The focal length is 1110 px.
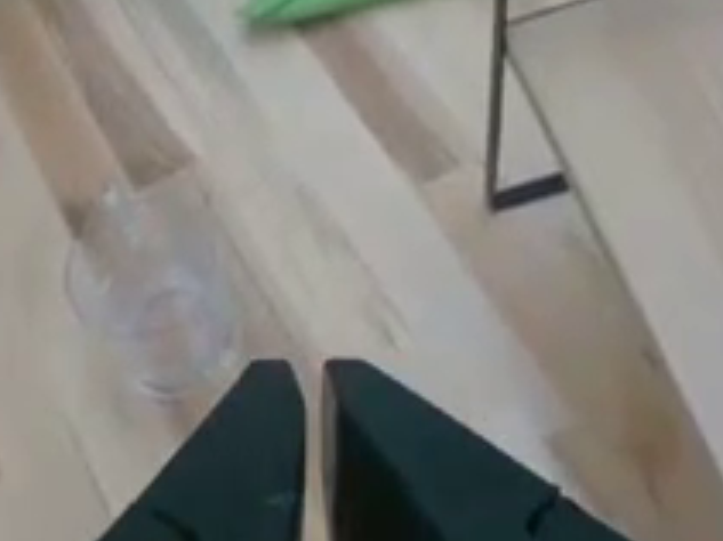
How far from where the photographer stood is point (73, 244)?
618mm

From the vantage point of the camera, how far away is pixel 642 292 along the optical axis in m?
0.419

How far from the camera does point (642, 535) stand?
52.9 cm

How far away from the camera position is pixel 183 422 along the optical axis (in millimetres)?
566

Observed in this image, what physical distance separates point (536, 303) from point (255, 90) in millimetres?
207

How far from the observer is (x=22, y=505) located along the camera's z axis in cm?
55.2

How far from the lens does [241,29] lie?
67.6 cm

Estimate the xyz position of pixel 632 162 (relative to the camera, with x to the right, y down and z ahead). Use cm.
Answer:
(10.1, -4.2, 44.2)

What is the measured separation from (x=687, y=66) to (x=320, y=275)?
0.221m

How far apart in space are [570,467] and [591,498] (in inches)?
0.65

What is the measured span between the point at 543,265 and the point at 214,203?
18.0 cm

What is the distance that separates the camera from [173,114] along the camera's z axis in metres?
0.652

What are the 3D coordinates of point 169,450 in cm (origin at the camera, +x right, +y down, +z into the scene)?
(-9.8, 9.1, 56.0)

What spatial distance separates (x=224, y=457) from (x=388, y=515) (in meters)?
0.012

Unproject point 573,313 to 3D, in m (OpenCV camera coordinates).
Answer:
(0.103, 0.021, 0.578)

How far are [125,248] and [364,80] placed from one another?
0.557 feet

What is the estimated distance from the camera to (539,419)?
0.555m

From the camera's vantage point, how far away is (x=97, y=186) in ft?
2.081

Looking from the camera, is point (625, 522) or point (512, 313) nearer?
point (625, 522)
